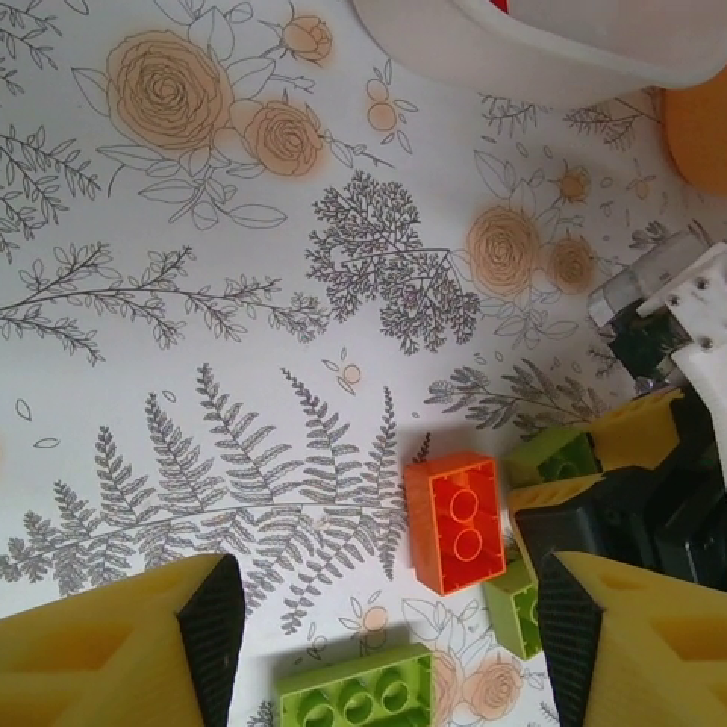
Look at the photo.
To place the long green lego at (558, 453) at the lime green brick at (382, 689), the robot would have to move it horizontally to the left in the image.
Relative to the long green lego at (558, 453), the orange lego at (453, 491) is, in the camera's directions, 5.0 cm to the left, 1.0 cm down and 3.1 cm back.
Looking at the image, the lime green brick at (382, 689) is positioned relative to the orange lego at (453, 491) in this vertical direction: down.
